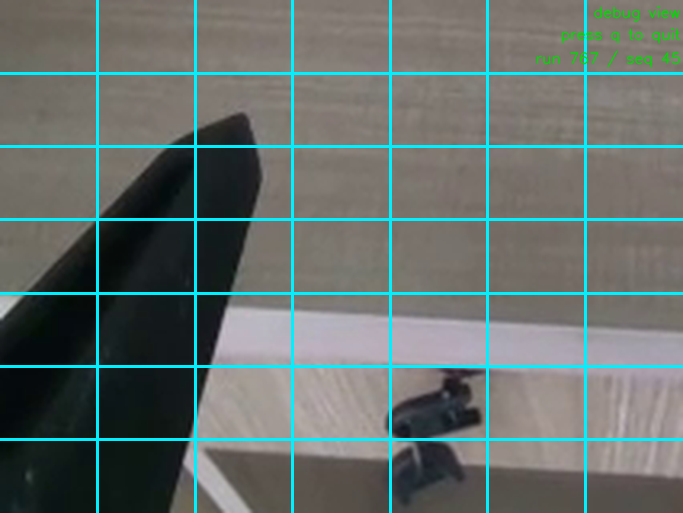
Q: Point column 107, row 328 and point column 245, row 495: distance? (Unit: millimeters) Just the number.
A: 453
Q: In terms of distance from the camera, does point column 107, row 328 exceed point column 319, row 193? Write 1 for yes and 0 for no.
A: 0
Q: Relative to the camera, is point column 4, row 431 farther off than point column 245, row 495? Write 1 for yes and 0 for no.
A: 0
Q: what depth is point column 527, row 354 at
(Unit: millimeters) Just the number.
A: 292
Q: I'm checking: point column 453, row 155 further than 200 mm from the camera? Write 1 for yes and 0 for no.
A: 1
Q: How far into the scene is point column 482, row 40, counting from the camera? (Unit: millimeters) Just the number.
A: 331
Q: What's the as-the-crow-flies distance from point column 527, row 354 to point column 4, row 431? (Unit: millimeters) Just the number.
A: 216
